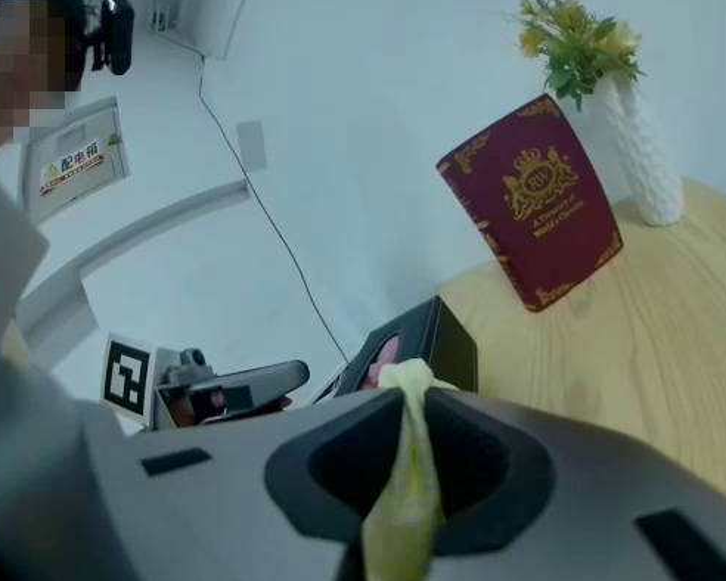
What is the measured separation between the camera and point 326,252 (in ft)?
2.88

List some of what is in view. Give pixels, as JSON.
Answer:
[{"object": "cloth", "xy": [403, 493]}]

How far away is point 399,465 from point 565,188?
0.990 ft

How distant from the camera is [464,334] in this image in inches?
10.27

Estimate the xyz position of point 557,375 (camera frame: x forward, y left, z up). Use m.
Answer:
(0.151, -0.175, -0.084)

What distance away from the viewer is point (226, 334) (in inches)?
26.66

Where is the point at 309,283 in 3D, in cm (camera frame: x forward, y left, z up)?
(86.3, 20.6, 2.4)

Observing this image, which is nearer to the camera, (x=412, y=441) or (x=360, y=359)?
(x=412, y=441)

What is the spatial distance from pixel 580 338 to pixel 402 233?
50.0 centimetres

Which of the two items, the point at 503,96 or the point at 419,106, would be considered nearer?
the point at 503,96

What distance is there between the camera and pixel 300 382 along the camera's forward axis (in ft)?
0.68

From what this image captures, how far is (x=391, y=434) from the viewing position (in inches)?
3.80

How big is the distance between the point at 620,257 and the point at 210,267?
99.3cm

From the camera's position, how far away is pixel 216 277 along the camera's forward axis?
0.71 m

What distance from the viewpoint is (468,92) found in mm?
298

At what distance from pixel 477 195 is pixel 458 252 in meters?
0.33

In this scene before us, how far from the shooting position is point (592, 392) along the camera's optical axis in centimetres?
11.1
